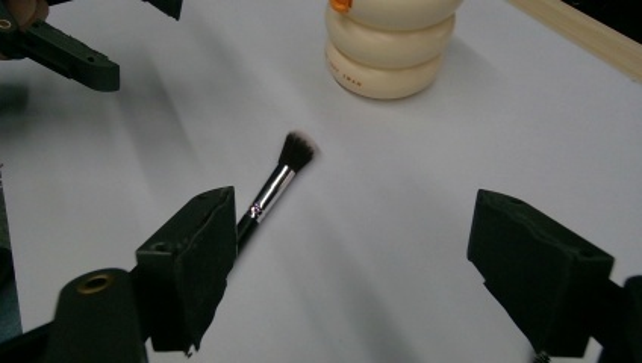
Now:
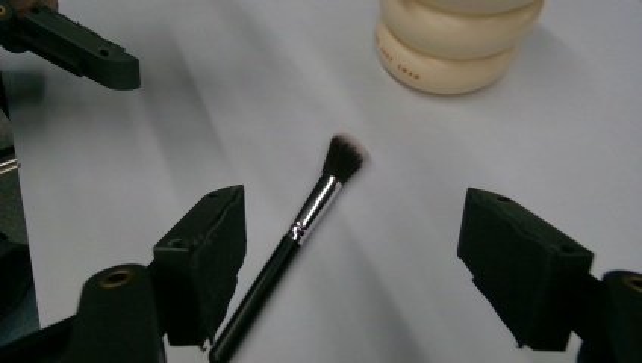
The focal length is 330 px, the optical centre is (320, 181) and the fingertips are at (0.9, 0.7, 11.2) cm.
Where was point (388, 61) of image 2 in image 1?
[335, 72]
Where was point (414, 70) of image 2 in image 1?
[356, 78]
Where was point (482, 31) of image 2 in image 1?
[409, 44]
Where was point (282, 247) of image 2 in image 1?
[241, 224]
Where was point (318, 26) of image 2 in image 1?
[278, 46]
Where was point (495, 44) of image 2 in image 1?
[421, 54]
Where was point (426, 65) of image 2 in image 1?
[366, 74]
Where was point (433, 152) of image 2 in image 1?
[376, 146]
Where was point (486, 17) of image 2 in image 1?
[411, 33]
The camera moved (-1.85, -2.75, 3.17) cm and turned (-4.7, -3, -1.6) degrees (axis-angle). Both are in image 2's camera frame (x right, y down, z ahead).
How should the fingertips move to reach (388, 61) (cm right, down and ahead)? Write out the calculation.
In image 1: (335, 72)
Lens distortion: small
Without the rotation = (335, 72) rotated by (4.7, 3, 1.6) degrees = (357, 41)
Parallax in x = 357 - 388 = -31 px
Pixels from centre = 357 - 320 = 37 px
Depth = (focal length * move right - pixels from centre * move ahead) / parallax = (330 * (-1.85) - 37 * 3.17) / (-31) = (-610.5 - 117.29) / (-31) = -727.79 / (-31) = 23.5 cm
Right of the camera = (x - centre x) * depth / focal length = (388 - 320) * 23.5 / 330 = 4.8 cm
Down from the camera = (y - centre y) * depth / focal length = (61 - 181) * 23.5 / 330 = -8.5 cm
Offset = (right, down, depth) - fingertips = (4.8, -8.5, 23.5) - (0.9, 0.7, 11.2) = (3.9, -9.2, 12.3) cm
Would closing now pinch that exact spot? no
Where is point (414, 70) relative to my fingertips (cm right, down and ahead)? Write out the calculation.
In image 1: (356, 78)
Lens distortion: small
Without the rotation = (356, 78) rotated by (4.7, 3, 1.6) degrees = (378, 48)
Parallax in x = 378 - 414 = -36 px
Pixels from centre = 378 - 320 = 58 px
Depth = (focal length * move right - pixels from centre * move ahead) / parallax = (330 * (-1.85) - 58 * 3.17) / (-36) = (-610.5 - 183.86) / (-36) = -794.36 / (-36) = 22.1 cm
Right of the camera = (x - centre x) * depth / focal length = (414 - 320) * 22.1 / 330 = 6.3 cm
Down from the camera = (y - centre y) * depth / focal length = (70 - 181) * 22.1 / 330 = -7.4 cm
Offset = (right, down, depth) - fingertips = (6.3, -7.4, 22.1) - (0.9, 0.7, 11.2) = (5.4, -8.1, 10.9) cm
Would closing now pinch that exact spot? no
